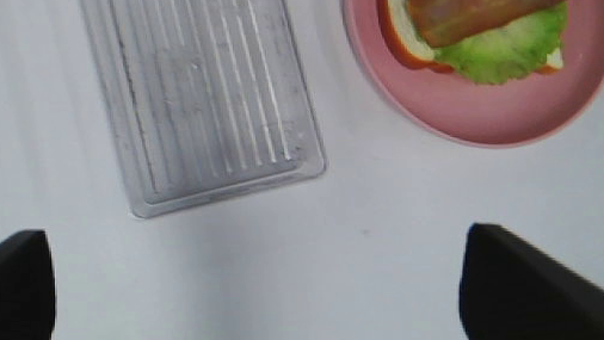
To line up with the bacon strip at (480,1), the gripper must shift right.
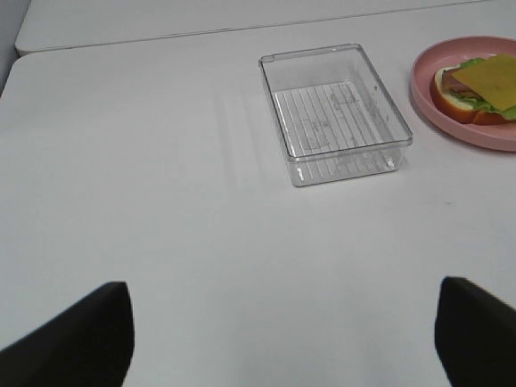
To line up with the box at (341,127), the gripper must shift right.
